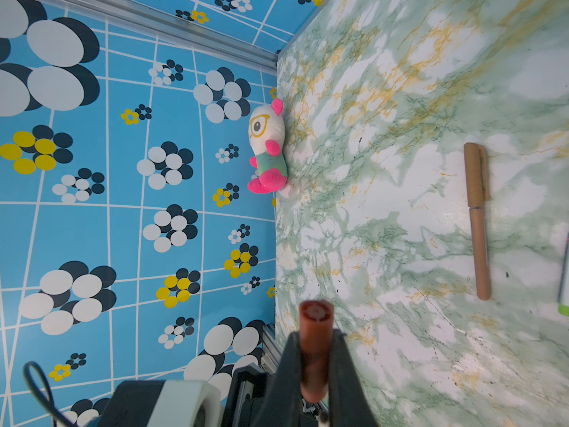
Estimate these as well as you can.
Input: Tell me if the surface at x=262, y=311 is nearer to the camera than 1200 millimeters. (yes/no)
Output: yes
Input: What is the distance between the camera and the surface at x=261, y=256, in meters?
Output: 0.724 meters
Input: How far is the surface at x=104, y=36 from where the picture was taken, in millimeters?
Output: 537 millimeters
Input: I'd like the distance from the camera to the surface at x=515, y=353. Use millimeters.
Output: 187 millimeters
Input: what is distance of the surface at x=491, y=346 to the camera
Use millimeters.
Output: 203 millimeters
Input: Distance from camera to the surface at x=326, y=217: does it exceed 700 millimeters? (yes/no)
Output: no
